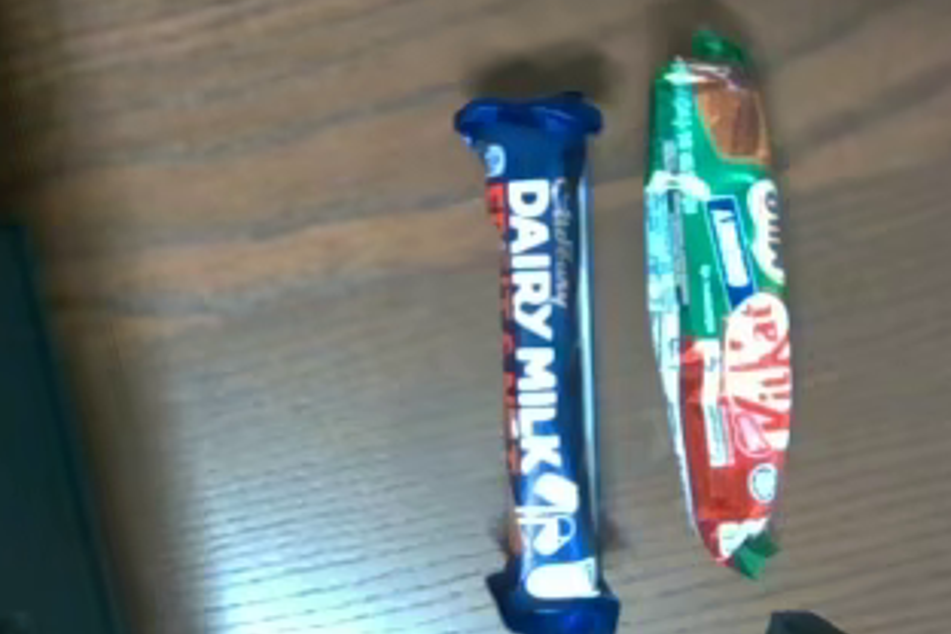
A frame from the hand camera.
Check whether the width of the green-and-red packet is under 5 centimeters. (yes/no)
Yes

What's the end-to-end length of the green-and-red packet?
13.4 centimeters

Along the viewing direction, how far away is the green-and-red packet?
24.6 centimeters

